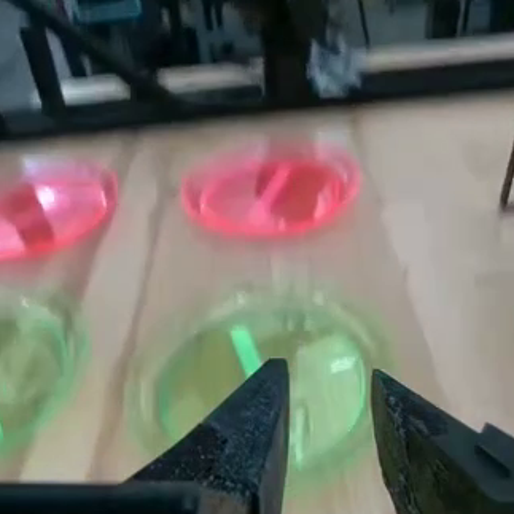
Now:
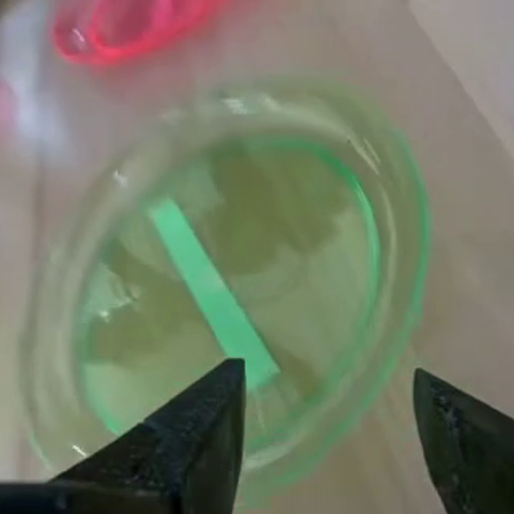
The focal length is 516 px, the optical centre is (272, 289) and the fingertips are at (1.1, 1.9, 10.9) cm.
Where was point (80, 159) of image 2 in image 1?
[180, 280]
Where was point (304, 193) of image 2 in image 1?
[330, 353]
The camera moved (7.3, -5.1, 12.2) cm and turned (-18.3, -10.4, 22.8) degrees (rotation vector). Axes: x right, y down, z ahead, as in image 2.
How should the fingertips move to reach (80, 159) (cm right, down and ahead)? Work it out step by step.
Match in image 1: (180, 280)
Lens distortion: small
Without the rotation = (180, 280) rotated by (18.3, 10.4, -22.8) degrees = (241, 134)
Shift in x = 241 − 80 = 161 px
Pixels from centre = 241 − 272 = -31 px
Depth = (focal length × move right − pixels from centre × move ahead) ÷ shift = (516 × 7.3 − (-31) × 12.2) ÷ 161 = (3766.8 − (-378.2)) ÷ 161 = 4145 ÷ 161 = 25.7 cm
Right of the camera = (x − centre x) × depth ÷ focal length = (80 − 272) × 25.7 ÷ 516 = -9.6 cm
Down from the camera = (y − centre y) × depth ÷ focal length = (159 − 289) × 25.7 ÷ 516 = -6.5 cm
From the fingertips = (right, down, depth) − fingertips = (-9.6, -6.5, 25.7) − (1.1, 1.9, 10.9) = (-10.7, -8.4, 14.8) cm
Between the fingers? no
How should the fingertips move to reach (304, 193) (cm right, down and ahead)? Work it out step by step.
Match in image 1: (330, 353)
Lens distortion: small
Without the rotation = (330, 353) rotated by (18.3, 10.4, -22.8) degrees = (416, 141)
Shift in x = 416 − 304 = 112 px
Pixels from centre = 416 − 272 = 144 px
Depth = (focal length × move right − pixels from centre × move ahead) ÷ shift = (516 × 7.3 − 144 × 12.2) ÷ 112 = (3766.8 − 1756.8) ÷ 112 = 2010 ÷ 112 = 17.9 cm
Right of the camera = (x − centre x) × depth ÷ focal length = (304 − 272) × 17.9 ÷ 516 = 1.1 cm
Down from the camera = (y − centre y) × depth ÷ focal length = (193 − 289) × 17.9 ÷ 516 = -3.3 cm
From the fingertips = (right, down, depth) − fingertips = (1.1, -3.3, 17.9) − (1.1, 1.9, 10.9) = (0.0, -5.2, 7.0) cm
Between the fingers? no
